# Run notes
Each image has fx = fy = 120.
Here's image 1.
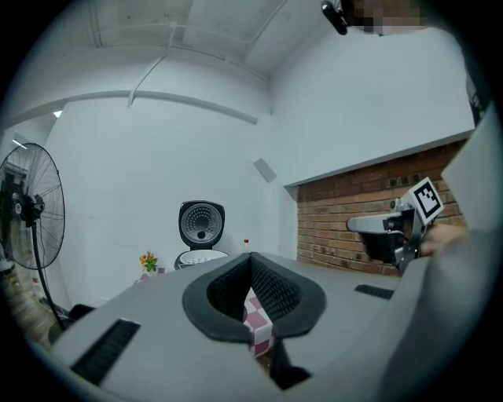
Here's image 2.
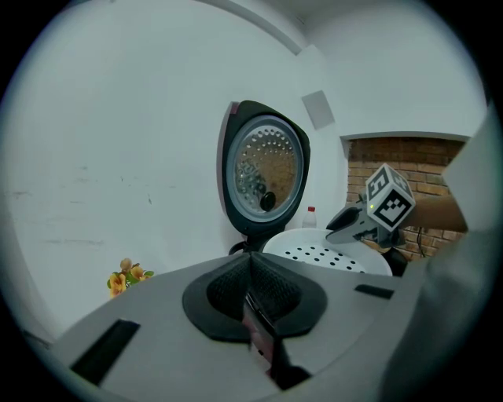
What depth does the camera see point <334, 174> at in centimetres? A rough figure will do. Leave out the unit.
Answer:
62
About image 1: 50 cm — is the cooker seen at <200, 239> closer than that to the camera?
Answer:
no
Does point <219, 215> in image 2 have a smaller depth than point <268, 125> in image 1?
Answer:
yes
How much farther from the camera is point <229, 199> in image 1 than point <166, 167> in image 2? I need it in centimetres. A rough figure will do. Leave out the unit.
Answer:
65
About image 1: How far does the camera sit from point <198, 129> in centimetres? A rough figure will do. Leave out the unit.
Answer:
86
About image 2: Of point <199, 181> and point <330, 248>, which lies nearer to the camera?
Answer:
point <330, 248>
